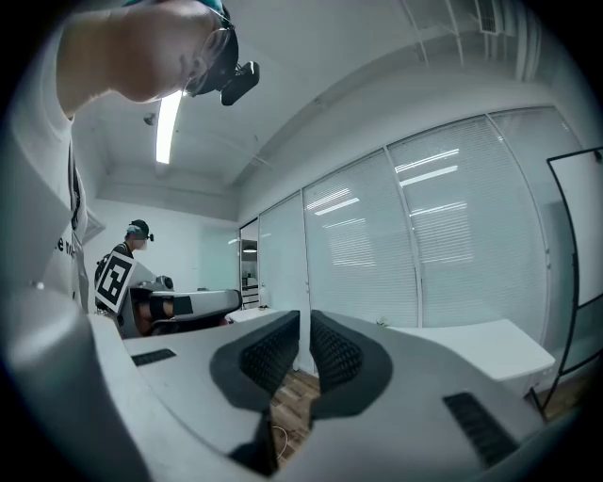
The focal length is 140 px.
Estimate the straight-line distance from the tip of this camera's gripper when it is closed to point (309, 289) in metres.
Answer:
1.52

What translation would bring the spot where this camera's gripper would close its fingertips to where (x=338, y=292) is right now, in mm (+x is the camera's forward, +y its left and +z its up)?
(1196, -348, -451)

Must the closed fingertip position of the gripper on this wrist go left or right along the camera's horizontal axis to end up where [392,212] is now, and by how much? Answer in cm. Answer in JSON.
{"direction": "right", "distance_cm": 74.2}

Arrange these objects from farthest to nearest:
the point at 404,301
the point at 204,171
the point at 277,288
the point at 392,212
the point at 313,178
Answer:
1. the point at 204,171
2. the point at 277,288
3. the point at 313,178
4. the point at 392,212
5. the point at 404,301

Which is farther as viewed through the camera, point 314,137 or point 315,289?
point 314,137

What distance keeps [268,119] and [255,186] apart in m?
1.33

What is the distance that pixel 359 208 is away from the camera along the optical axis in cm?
126.1

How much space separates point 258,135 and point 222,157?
36.95 inches

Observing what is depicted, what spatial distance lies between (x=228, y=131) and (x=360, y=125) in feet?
6.22

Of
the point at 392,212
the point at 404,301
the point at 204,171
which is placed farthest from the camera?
the point at 204,171

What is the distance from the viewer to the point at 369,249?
115.7 centimetres

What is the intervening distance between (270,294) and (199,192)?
2655 millimetres

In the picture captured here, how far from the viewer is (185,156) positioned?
2.01 m

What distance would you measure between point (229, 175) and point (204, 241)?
1506mm

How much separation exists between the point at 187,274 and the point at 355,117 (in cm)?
361.9

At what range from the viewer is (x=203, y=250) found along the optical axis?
2.51 m

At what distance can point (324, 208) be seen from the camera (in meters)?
1.54

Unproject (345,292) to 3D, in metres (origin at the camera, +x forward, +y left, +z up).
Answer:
(1.256, -0.393, -0.489)

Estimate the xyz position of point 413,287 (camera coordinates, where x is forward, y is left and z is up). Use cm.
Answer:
(88.2, -82.2, -35.7)

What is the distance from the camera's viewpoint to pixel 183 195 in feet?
7.86

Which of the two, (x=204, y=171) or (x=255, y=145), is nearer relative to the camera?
(x=255, y=145)

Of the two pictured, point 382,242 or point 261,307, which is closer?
point 382,242

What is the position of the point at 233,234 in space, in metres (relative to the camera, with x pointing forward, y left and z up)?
(2.999, 1.568, 0.115)

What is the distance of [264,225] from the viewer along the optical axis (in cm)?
232.4

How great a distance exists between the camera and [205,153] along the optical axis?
2107mm

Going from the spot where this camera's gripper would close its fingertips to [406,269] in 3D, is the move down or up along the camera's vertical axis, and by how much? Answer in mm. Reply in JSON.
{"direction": "down", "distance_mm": 174}

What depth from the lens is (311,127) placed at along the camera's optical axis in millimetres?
1792
